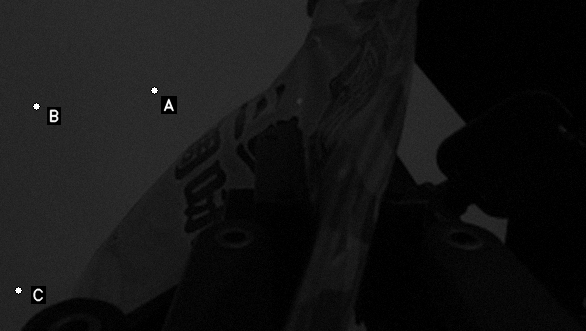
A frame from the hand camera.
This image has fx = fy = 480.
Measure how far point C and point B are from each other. 9.4 cm.
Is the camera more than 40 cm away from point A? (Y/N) N.
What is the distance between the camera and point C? 19.8 cm.
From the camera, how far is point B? 23.7 cm.
